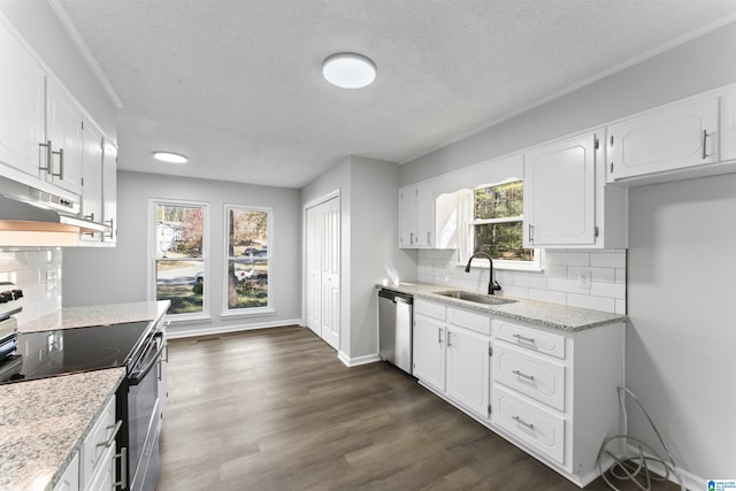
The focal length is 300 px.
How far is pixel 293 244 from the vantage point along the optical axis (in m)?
5.57

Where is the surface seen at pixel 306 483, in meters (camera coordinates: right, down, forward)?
(-0.37, 1.43, 1.82)

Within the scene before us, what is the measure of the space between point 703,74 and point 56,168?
3.32 m

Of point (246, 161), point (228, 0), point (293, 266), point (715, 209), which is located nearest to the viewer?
point (228, 0)

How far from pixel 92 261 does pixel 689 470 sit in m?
6.26

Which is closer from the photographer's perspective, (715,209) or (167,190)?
(715,209)

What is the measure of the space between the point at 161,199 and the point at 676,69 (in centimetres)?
569

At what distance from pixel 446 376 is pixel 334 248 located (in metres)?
2.22

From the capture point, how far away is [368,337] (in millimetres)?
3756

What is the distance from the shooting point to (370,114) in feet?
8.56

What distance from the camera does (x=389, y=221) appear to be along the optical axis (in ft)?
12.9

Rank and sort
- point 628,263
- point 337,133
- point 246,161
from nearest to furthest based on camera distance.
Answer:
1. point 628,263
2. point 337,133
3. point 246,161

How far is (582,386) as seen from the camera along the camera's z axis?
5.98ft

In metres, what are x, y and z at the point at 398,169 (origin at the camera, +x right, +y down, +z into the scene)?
(0.40, -1.01, 4.04)

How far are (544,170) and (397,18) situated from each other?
1.53m

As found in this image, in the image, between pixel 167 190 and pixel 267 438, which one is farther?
pixel 167 190

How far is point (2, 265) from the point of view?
1.76 m

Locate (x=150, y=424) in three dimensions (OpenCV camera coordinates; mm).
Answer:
(-1169, 962, 1631)

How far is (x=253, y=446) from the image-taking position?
2154 mm

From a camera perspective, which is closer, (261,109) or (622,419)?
(622,419)

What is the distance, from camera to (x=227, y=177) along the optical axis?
4805mm

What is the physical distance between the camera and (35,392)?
1.06 meters

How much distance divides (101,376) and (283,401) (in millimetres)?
1833
